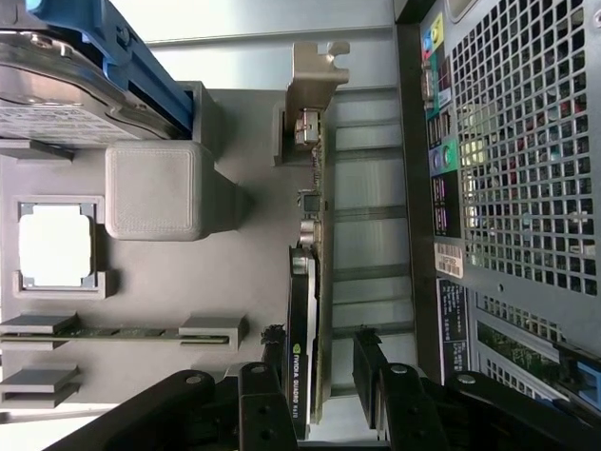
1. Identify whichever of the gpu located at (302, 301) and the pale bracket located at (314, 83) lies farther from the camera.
the gpu
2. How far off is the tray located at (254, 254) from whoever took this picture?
247mm
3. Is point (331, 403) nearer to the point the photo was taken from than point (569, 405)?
nope
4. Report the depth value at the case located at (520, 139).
143mm
